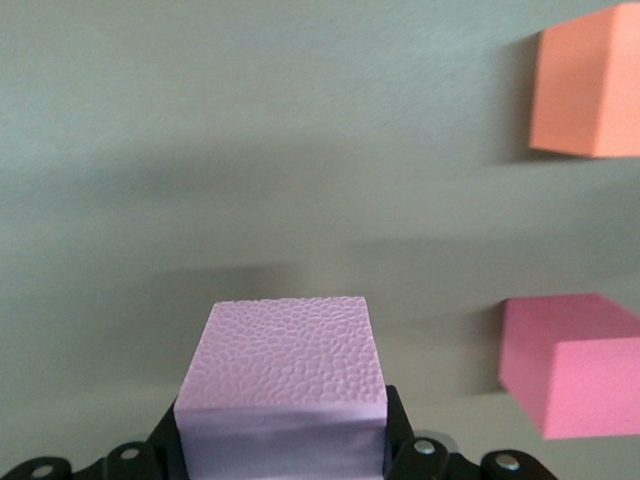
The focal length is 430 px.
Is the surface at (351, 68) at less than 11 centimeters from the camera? No.
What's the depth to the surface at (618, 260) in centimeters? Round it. 27 centimeters.
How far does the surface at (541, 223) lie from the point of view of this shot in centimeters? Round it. 26 centimeters.
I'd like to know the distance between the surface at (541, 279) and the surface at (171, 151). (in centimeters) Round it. 24 centimeters.
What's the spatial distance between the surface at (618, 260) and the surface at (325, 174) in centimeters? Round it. 19 centimeters.
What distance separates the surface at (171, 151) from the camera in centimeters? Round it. 25 centimeters.
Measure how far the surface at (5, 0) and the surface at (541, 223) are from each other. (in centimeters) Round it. 32 centimeters.
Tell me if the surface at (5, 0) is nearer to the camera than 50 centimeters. Yes.
